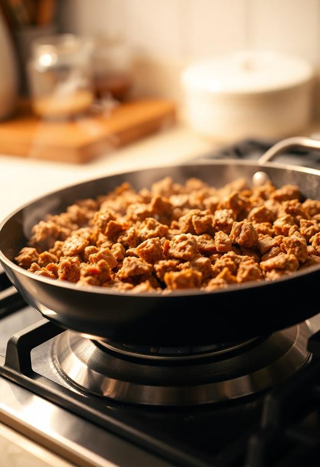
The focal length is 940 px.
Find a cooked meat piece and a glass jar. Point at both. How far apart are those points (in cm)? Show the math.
Cooked meat piece: at (280, 263), depth ≈ 85.4 cm
Glass jar: at (61, 76), depth ≈ 145.0 cm
Gap in the image plane ≈ 37.6 cm
Depth gap = 145.0 − 85.4 = 59.6 cm
Distance = √(gap in the image plane² + depth gap²) = √(37.6² + 59.6²) = 70.5 cm
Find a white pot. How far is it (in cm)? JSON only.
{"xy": [248, 95], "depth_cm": 131.3}
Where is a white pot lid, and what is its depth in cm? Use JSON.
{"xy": [247, 73], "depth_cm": 135.7}
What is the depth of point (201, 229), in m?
0.922
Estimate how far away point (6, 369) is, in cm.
89.7
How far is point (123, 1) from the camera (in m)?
1.596
